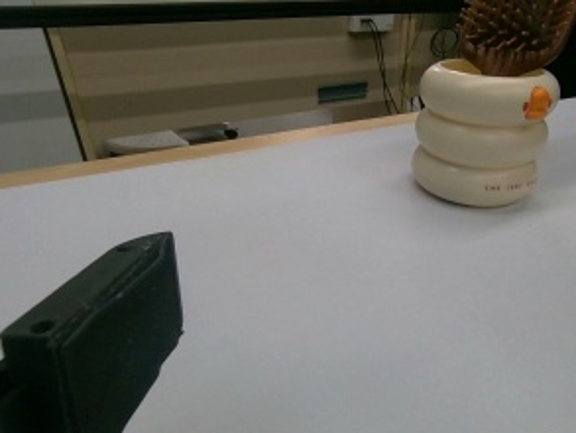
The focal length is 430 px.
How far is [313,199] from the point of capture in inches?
13.74

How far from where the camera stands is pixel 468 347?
0.204 meters

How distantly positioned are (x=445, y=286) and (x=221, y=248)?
0.146m

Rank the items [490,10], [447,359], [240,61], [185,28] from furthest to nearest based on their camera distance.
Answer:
[240,61]
[185,28]
[490,10]
[447,359]

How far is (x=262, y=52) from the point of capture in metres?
1.446

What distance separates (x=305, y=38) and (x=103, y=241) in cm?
134.3

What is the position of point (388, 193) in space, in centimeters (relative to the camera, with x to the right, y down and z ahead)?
(8.5, -1.9, 35.4)

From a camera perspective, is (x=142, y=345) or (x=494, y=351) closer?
(x=142, y=345)

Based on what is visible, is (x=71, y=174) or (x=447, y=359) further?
(x=71, y=174)

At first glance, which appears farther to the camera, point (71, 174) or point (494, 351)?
point (71, 174)

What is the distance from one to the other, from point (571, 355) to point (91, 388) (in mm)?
217

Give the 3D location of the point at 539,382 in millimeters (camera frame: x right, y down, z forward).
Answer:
(115, 76, 182)

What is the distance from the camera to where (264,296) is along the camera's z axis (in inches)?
9.70

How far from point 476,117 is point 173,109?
1.278 meters

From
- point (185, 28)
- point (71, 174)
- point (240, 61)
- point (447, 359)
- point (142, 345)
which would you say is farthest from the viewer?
point (240, 61)

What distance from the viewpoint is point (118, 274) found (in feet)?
0.242

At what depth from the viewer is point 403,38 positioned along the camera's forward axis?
160.0 centimetres

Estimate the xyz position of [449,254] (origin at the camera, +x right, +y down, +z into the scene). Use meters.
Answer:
(0.107, 0.025, 0.273)

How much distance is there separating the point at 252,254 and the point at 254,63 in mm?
1291

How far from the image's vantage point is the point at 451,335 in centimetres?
21.1

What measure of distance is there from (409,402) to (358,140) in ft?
1.087

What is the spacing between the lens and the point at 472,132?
0.298 m

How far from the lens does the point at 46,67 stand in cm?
122.4
